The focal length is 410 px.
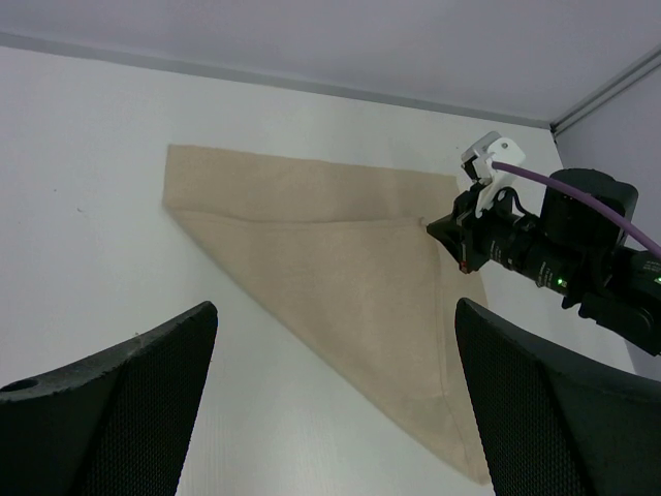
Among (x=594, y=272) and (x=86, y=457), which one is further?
(x=594, y=272)

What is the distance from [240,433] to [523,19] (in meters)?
0.731

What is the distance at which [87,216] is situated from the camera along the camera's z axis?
482 millimetres

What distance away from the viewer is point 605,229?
1.126ft

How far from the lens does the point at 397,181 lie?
0.685 metres

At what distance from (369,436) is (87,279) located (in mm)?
394

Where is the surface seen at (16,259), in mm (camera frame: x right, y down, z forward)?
(-352, 10, 439)

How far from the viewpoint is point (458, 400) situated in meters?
0.591

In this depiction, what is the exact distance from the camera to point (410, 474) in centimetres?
52.7

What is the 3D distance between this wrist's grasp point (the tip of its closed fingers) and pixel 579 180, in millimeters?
306

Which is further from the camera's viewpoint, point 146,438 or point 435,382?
point 435,382

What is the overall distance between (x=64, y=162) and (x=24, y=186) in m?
0.052

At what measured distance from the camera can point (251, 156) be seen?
1.948 ft

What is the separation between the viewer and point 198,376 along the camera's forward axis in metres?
0.128

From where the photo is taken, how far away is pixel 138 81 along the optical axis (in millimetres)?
567

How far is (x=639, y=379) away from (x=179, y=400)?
109mm

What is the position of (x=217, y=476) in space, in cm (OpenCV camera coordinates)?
(-13.2, 25.0, 44.4)

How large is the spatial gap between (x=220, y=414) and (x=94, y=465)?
1.403 feet

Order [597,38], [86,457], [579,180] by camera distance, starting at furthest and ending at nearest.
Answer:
[597,38], [579,180], [86,457]

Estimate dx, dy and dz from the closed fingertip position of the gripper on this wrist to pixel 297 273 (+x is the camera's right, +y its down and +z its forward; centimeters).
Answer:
(-5.1, 1.2, 41.1)

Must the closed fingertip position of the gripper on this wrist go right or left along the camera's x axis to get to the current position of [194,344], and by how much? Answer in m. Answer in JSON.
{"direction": "left", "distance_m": 0.042}

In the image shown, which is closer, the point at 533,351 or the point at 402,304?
the point at 533,351

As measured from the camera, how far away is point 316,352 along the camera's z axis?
1.751 feet

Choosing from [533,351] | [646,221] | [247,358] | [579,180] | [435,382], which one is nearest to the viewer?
[533,351]

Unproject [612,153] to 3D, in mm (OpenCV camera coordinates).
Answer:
(590, -208, 853)

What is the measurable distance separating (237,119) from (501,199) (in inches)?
15.58

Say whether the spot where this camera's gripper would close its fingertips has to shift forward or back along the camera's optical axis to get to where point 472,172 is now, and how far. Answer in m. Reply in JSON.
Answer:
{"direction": "forward", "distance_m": 0.261}
